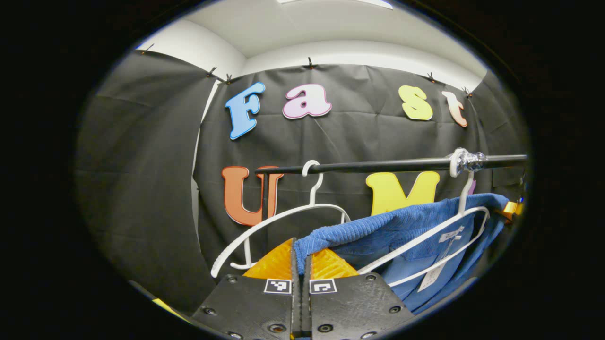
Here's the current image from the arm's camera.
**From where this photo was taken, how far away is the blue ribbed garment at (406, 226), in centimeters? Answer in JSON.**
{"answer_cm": 13.2}

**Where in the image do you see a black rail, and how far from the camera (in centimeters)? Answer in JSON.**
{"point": [378, 166], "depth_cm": 17.1}

